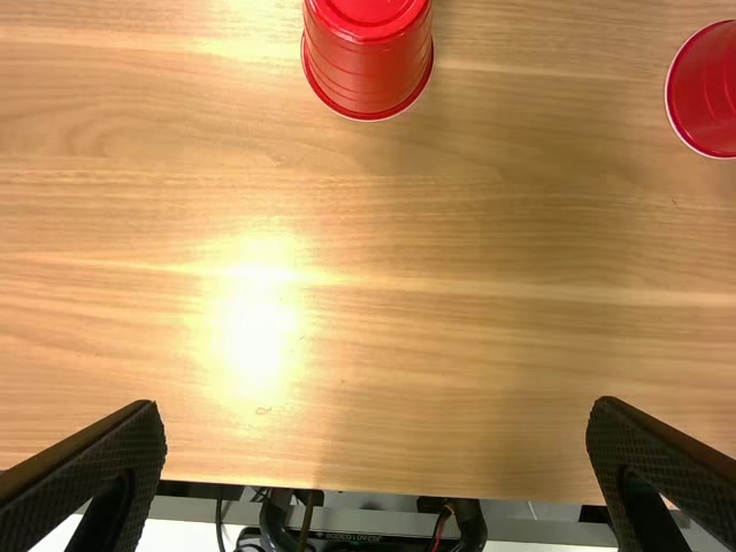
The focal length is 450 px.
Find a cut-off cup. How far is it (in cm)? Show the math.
Pixel: (704, 91)
Edge pixels: (700, 30), (700, 153)
Size in pixels = 153 − 30 = 123 px
Actual size ≈ 8.6 cm
Depth = focal length × actual size ÷ size in pixels = 450 × 8.6 ÷ 123 = 31.5 cm
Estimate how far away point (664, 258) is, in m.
0.35
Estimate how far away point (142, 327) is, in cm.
34.9
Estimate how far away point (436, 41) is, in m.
0.32
